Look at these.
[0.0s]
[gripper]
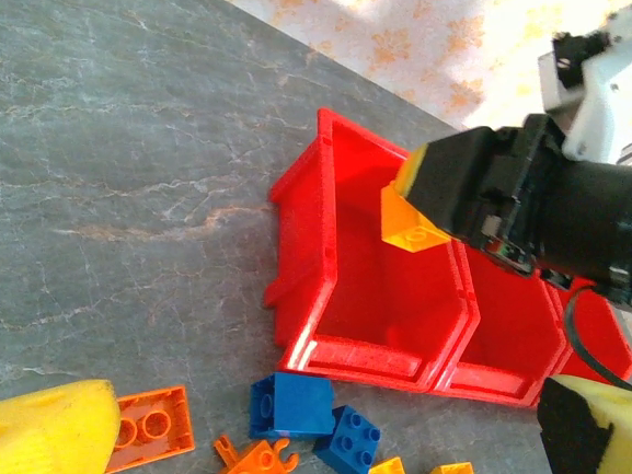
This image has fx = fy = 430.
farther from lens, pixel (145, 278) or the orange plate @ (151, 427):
Pixel (145, 278)
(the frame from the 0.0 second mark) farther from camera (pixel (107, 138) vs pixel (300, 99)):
Pixel (300, 99)
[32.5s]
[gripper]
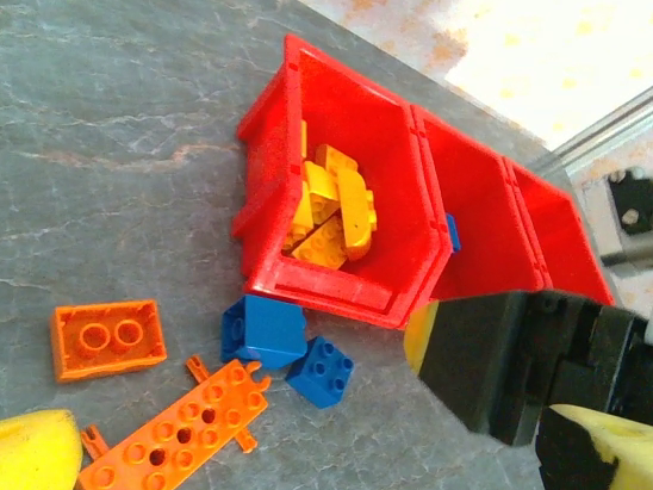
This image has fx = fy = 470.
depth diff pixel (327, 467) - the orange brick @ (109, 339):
62mm
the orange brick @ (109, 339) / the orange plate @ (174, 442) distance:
59mm
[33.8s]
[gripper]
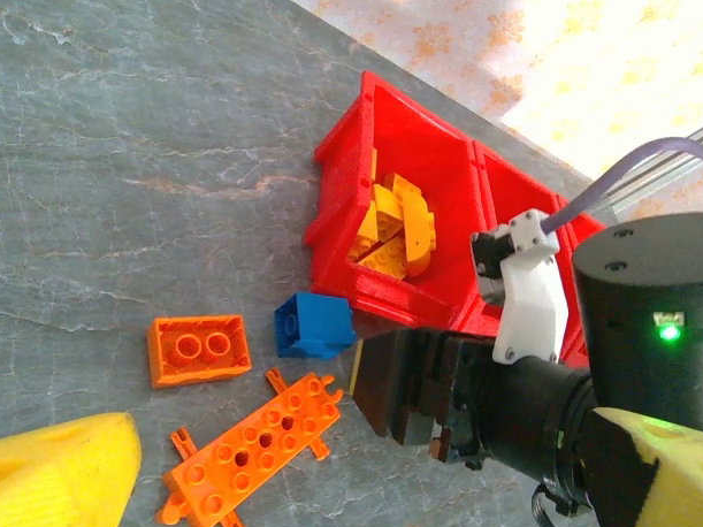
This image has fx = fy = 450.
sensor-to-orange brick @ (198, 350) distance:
236mm
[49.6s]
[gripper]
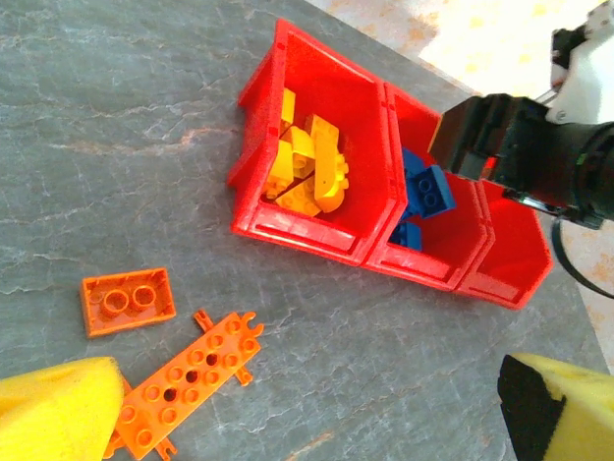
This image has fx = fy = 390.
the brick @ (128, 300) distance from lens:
228mm
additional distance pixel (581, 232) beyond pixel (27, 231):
454mm
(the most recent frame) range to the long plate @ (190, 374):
238mm
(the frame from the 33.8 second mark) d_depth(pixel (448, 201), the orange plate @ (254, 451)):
162mm
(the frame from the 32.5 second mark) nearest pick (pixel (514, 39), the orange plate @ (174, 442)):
The orange plate @ (174, 442)
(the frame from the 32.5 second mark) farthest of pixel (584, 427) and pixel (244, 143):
Pixel (244, 143)
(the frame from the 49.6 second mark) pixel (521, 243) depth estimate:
460mm
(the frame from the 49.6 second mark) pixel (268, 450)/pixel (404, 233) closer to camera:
Pixel (268, 450)
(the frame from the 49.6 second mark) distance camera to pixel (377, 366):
339mm
